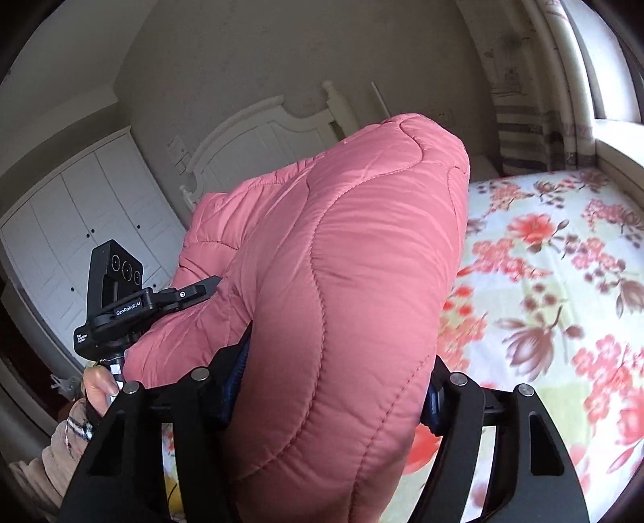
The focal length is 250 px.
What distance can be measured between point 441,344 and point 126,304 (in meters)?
0.284

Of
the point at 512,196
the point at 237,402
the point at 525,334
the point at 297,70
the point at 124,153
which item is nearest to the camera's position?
the point at 237,402

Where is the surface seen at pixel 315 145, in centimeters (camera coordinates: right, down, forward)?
(-4.4, -61.0, 115.7)

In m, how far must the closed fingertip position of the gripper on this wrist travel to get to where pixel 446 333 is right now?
0.143

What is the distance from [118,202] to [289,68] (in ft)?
6.041

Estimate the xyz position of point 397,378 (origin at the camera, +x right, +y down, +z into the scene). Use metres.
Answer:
(0.022, 0.033, 0.066)

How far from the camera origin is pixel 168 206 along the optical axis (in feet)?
6.727

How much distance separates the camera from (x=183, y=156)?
5.217 ft

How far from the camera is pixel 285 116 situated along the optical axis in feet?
3.625

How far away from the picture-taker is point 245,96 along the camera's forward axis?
112.1cm

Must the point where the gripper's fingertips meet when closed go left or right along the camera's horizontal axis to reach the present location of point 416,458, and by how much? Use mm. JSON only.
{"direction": "right", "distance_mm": 66}

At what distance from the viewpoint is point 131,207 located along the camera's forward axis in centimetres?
172.1

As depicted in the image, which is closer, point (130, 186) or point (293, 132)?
point (293, 132)

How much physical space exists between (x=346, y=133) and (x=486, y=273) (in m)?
1.029

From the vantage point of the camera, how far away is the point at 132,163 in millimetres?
1683

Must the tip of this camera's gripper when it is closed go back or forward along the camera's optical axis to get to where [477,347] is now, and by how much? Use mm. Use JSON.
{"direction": "forward", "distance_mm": 50}

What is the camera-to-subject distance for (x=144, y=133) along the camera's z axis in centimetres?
157.3

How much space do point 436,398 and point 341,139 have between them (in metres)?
1.214

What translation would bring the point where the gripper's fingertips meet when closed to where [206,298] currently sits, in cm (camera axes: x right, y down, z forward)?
(-10.7, -0.7, 7.6)

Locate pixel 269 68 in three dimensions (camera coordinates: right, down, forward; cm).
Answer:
(-28.6, -102.5, 97.0)

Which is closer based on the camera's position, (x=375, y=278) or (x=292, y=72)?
(x=375, y=278)

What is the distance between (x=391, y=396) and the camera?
64 millimetres

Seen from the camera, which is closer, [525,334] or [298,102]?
[525,334]

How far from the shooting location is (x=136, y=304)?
16.4 cm

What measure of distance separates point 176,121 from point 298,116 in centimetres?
105.6

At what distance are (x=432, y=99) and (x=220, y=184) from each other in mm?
1427

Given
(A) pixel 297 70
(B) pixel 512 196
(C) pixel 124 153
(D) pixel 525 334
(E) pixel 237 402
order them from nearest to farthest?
(E) pixel 237 402 < (D) pixel 525 334 < (B) pixel 512 196 < (A) pixel 297 70 < (C) pixel 124 153
